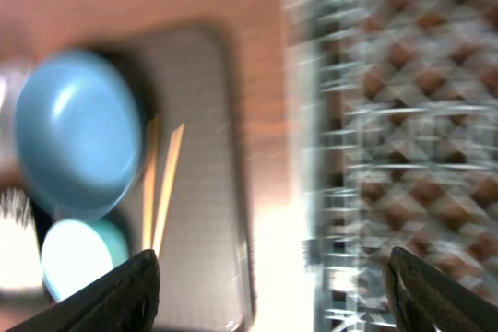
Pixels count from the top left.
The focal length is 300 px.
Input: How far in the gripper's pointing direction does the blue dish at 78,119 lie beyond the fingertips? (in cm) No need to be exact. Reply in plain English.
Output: Projected onto the approach axis, the distance from the fingertips to the blue dish at 78,119 comes to 33 centimeters.
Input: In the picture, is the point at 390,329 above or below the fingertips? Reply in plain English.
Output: The point at 390,329 appears below the fingertips in the picture.
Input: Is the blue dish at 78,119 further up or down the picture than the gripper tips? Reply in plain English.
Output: The blue dish at 78,119 is further up in the picture.
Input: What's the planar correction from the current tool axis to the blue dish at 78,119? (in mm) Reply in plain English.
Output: The sideways and vertical offset from the gripper's axis to the blue dish at 78,119 is 268 millimeters to the left and 44 millimeters down.
